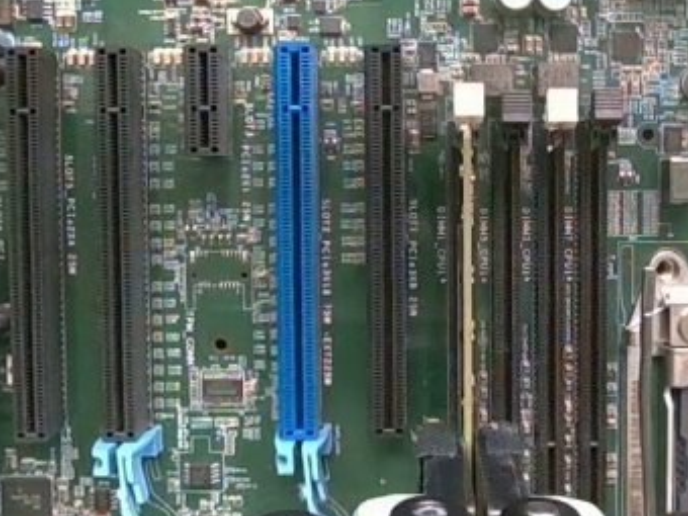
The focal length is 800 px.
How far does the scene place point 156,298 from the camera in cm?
19.5

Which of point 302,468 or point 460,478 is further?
point 302,468

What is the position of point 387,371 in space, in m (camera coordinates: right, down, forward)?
(0.010, 0.026, 0.187)

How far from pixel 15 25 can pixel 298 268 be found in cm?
8.8

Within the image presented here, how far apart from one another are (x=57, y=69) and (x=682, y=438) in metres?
0.171

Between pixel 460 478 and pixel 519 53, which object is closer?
pixel 460 478

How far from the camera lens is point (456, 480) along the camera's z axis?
12.8 centimetres

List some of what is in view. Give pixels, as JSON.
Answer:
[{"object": "ram", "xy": [468, 286]}]

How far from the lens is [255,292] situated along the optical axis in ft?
0.631

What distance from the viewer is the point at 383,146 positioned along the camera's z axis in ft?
0.592

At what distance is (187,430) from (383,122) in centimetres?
8.7

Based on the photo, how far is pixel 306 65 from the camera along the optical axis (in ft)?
0.584

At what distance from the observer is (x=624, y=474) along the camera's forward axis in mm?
189

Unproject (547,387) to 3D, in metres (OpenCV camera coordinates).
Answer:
(0.048, 0.031, 0.187)

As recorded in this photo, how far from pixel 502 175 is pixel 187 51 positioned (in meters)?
0.077

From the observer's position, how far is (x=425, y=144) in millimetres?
186

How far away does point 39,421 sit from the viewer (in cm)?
18.8
